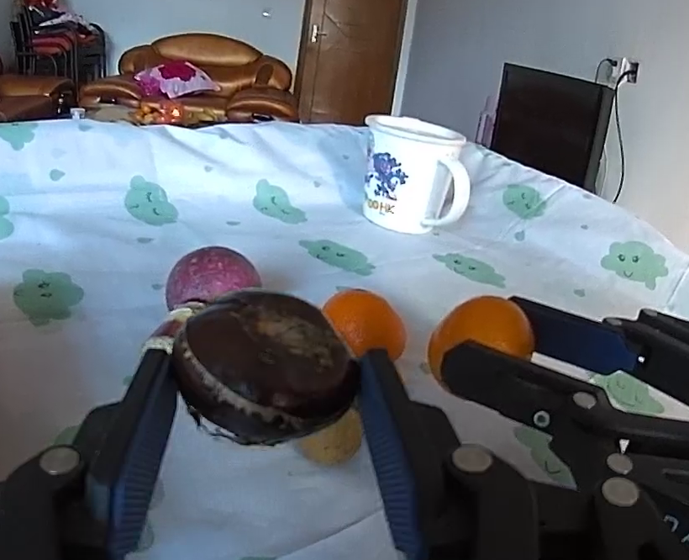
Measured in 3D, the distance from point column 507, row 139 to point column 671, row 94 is 79.7 centimeters.
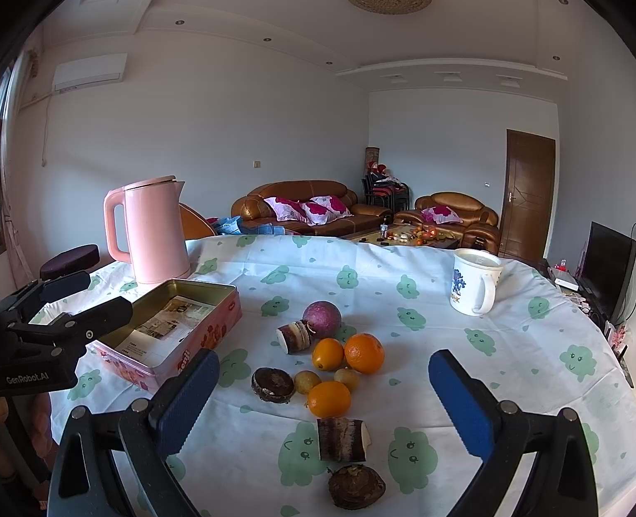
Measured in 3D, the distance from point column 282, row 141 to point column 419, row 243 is 230.6 centimeters.
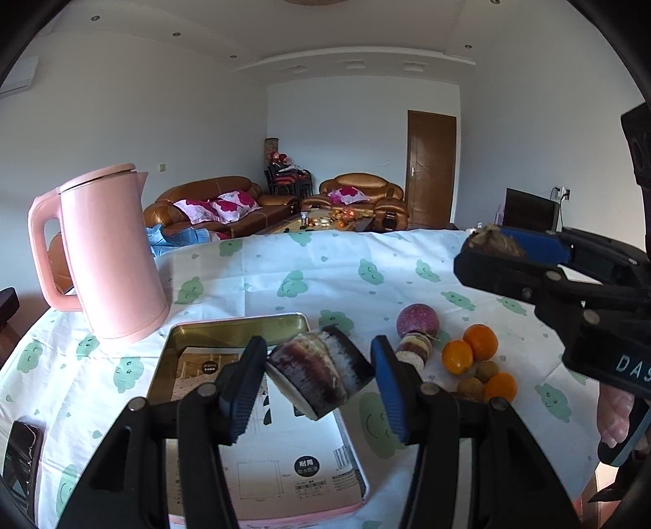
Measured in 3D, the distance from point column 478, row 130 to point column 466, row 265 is 374.8 centimeters.
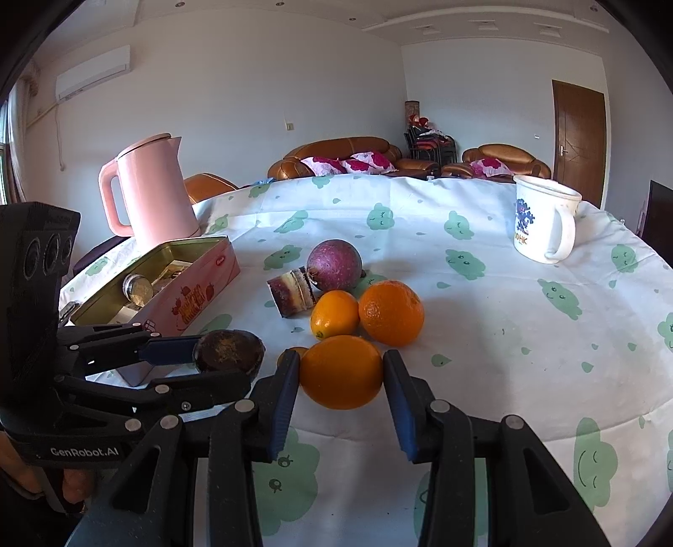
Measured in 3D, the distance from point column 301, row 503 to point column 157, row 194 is 49.4 centimeters.
